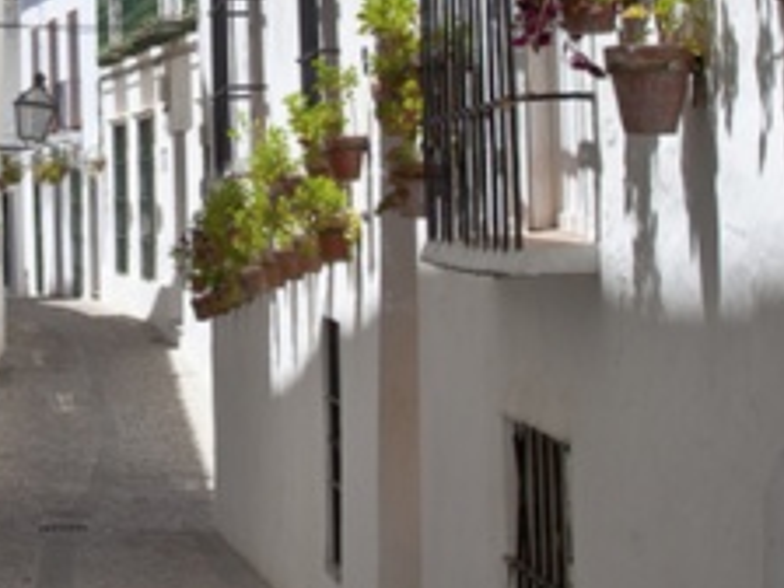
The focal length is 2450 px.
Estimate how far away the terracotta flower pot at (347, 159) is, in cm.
1046.1
